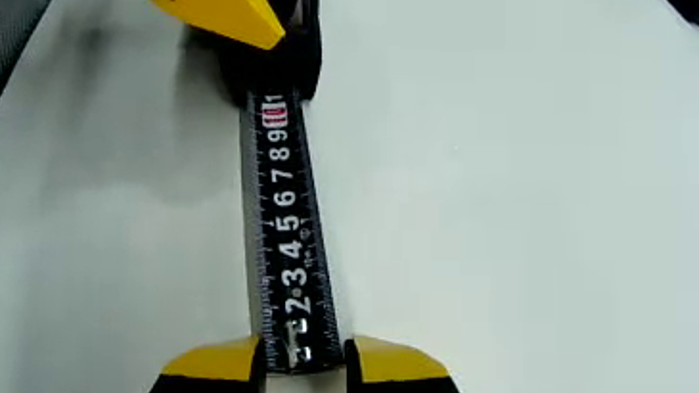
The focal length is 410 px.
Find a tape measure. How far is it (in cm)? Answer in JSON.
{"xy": [292, 292], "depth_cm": 12.3}
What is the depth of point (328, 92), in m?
0.19
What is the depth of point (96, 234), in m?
0.15
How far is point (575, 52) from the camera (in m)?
0.21
